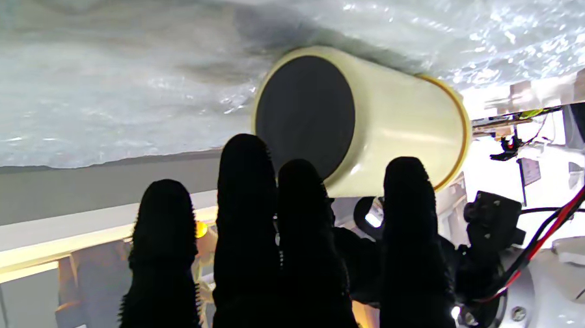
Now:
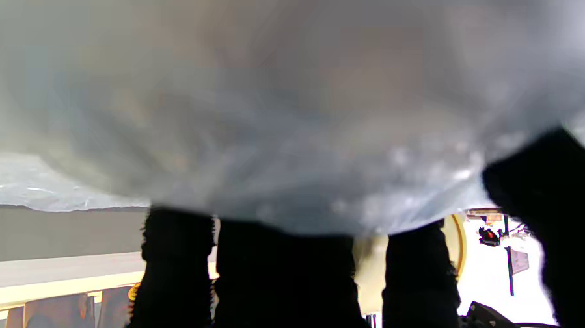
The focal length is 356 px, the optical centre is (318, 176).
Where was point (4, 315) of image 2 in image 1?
[54, 265]
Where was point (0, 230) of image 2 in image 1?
[31, 191]
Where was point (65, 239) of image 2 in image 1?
[92, 193]
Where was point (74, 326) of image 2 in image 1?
[119, 268]
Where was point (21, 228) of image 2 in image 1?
[49, 187]
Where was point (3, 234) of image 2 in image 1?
[35, 194]
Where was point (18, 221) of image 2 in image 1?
[45, 181]
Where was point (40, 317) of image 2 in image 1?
[86, 264]
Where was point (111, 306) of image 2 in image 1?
hidden
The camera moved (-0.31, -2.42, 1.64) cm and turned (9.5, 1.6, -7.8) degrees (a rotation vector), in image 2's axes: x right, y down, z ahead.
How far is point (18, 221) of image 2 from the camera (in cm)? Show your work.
In image 1: (45, 181)
Lens distortion: small
Without the rotation = (45, 181) rotated by (-9.5, -1.6, 7.8) degrees = (25, 202)
Shift in y = 202 − 221 = -19 px
Pixels from centre = 202 − 176 = 26 px
Depth = (focal length × move down − pixels from centre × move ahead) ÷ shift = (356 × (-2.42) − 26 × 1.64) ÷ (-19) = (-861.52 − 42.64) ÷ (-19) = -904.16 ÷ (-19) = 47.6 cm
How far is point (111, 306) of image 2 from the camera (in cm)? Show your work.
In image 1: hidden, so can't triangulate
Depth ≈ 54.3 cm
